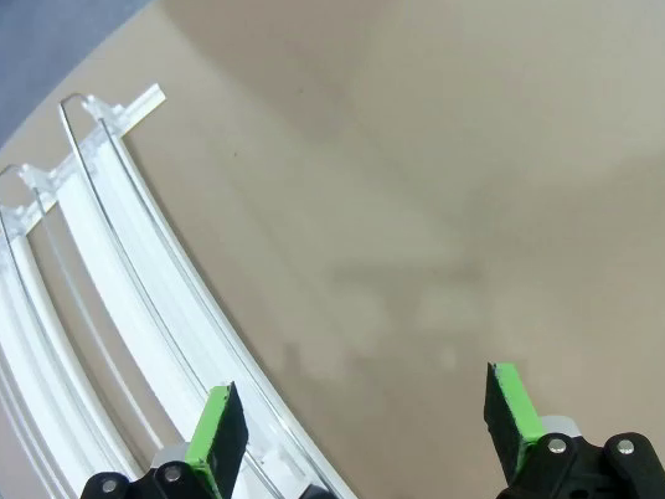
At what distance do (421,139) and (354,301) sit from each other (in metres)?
0.101

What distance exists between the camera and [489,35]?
0.254 meters

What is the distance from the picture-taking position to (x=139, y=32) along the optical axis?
0.301m

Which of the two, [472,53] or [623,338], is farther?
[472,53]

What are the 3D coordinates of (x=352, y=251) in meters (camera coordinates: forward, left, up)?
(0.249, -0.011, -0.001)

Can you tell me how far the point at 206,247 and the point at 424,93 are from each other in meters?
0.161

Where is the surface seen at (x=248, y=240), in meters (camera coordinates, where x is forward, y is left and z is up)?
(0.261, 0.049, 0.006)

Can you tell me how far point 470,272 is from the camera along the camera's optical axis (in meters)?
0.237

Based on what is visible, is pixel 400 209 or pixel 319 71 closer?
pixel 400 209

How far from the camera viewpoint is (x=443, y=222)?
0.798ft

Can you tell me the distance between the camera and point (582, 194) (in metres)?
0.231

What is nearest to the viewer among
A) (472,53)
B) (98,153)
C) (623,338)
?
(623,338)

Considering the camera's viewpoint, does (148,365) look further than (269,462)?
Yes

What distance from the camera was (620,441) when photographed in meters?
0.086

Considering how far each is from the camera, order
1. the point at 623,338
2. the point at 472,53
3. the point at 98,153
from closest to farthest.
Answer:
the point at 623,338
the point at 472,53
the point at 98,153

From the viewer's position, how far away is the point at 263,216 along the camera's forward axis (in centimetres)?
26.1

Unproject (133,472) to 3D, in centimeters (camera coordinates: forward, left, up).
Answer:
(24.9, 13.2, -14.4)

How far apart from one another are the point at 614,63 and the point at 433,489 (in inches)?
11.40

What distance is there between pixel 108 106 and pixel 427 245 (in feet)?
0.810

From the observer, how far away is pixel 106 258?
27.3cm

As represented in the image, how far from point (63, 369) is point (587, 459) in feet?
1.017

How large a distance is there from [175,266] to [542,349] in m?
0.220

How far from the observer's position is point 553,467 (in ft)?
0.274
